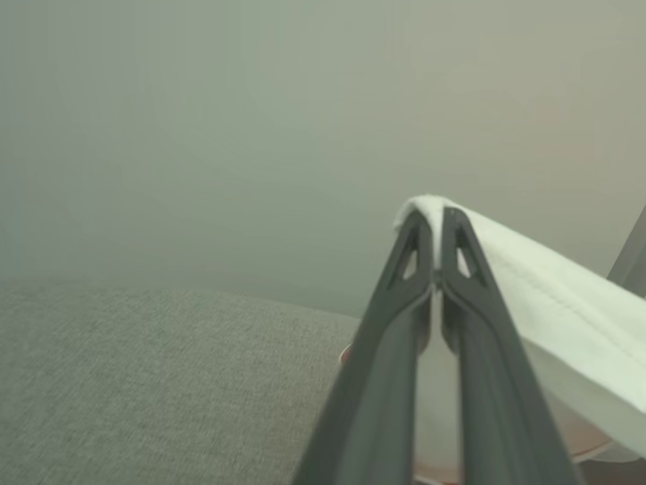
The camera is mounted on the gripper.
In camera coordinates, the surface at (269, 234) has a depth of 58.3 centimeters.
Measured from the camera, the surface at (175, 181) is 56.8 centimeters away.
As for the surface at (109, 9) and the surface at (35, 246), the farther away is the surface at (35, 246).
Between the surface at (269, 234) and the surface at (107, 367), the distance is 30.9 centimeters.
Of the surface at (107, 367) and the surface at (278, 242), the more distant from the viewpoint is the surface at (278, 242).
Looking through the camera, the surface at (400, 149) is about 50.2 centimeters away.
